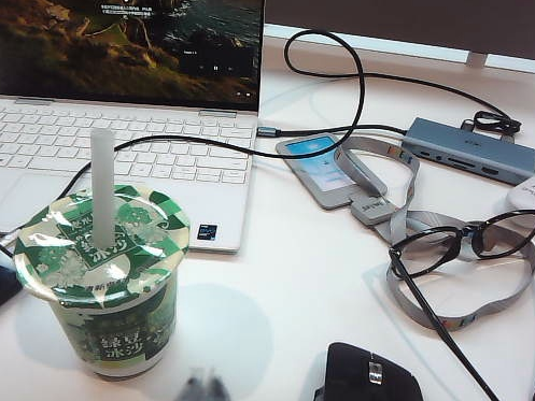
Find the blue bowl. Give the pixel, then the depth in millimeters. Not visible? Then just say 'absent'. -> absent
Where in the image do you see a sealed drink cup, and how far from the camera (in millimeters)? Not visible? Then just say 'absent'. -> (x=107, y=282), 236 millimeters
